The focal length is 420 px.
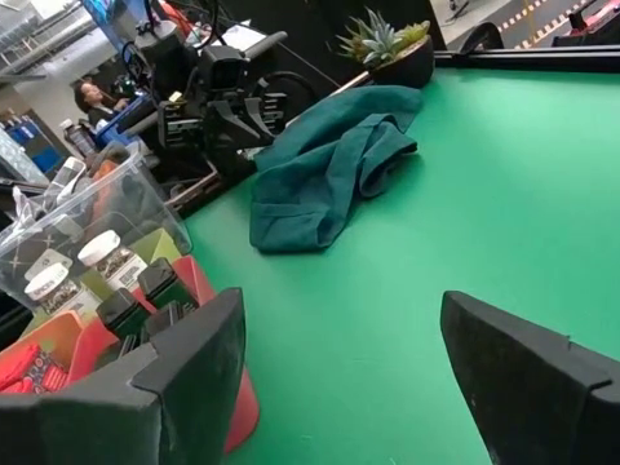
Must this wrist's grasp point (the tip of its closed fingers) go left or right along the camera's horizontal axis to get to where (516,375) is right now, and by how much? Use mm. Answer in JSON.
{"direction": "right", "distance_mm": 28}

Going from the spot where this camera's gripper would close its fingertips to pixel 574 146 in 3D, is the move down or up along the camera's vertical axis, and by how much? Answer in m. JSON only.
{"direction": "up", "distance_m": 0.091}

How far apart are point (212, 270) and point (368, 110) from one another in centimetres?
29.1

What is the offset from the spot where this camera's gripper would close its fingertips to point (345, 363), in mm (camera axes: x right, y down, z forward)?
(15, 72, 181)

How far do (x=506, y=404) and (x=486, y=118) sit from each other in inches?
17.52

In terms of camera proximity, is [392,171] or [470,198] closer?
[470,198]

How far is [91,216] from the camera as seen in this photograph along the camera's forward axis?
1.731ft

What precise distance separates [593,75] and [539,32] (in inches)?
127.59

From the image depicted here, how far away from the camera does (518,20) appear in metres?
3.365

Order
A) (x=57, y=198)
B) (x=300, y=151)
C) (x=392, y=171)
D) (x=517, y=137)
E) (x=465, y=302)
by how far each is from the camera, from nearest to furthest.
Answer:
(x=465, y=302) → (x=517, y=137) → (x=392, y=171) → (x=300, y=151) → (x=57, y=198)

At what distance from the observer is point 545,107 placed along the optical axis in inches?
16.47

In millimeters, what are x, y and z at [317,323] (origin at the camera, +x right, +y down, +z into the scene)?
(6, 74, 338)

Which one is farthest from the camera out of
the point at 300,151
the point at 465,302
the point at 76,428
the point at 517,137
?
the point at 300,151

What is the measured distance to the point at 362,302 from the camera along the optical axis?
32.9cm

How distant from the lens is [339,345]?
30.7cm

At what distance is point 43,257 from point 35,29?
503.7 cm

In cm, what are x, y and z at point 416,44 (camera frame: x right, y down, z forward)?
(15.5, -27.3, 60.8)

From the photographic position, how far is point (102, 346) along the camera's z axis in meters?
0.390

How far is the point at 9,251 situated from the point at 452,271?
0.512m

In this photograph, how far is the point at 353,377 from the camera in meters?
0.276

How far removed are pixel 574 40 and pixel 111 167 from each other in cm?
174.3

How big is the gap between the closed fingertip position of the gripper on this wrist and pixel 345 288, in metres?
0.247

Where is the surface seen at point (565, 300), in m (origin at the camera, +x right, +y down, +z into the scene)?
(0.149, 0.040, 0.244)

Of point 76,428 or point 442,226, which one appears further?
point 442,226

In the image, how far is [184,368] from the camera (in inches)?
2.57

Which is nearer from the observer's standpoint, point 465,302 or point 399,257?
point 465,302

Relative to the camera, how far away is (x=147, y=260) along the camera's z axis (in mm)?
521
